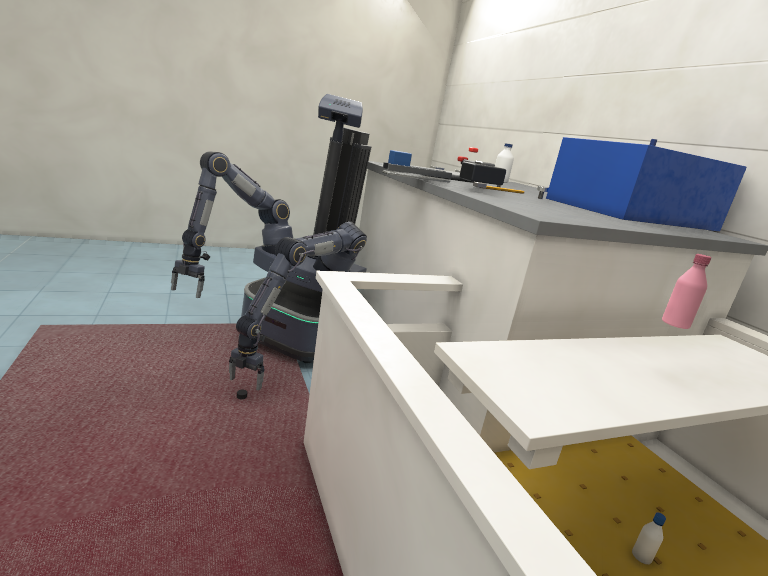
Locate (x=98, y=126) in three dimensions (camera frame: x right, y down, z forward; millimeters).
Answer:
(-1888, -1068, 2903)

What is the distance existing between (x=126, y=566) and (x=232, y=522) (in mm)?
241

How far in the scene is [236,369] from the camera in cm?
182.0

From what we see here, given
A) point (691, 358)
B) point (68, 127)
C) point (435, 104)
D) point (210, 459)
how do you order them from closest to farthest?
point (691, 358) < point (210, 459) < point (68, 127) < point (435, 104)

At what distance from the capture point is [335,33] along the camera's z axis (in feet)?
10.525

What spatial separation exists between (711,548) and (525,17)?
113.50 inches

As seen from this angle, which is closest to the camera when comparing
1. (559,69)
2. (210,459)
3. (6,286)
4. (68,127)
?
(210,459)

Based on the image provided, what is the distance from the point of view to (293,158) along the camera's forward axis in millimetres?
3419

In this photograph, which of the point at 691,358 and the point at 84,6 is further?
the point at 84,6

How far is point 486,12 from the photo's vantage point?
3148mm

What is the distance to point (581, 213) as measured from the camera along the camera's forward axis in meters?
1.427

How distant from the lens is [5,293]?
2.163 m

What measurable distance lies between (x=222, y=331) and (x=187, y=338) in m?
0.166

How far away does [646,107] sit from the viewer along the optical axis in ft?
6.554

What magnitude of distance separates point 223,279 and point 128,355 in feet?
3.551

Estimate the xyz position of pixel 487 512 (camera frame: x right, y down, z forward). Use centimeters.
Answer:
(12.4, 26.9, 52.6)

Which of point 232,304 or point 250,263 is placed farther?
point 250,263

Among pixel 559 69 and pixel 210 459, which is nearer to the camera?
pixel 210 459

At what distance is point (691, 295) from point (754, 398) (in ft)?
0.896

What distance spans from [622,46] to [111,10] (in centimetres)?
295.1

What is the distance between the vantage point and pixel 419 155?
3.782 m

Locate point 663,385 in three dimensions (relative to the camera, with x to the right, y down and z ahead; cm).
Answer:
(59.8, 20.9, 93.9)

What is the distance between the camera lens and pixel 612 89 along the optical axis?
2.166m
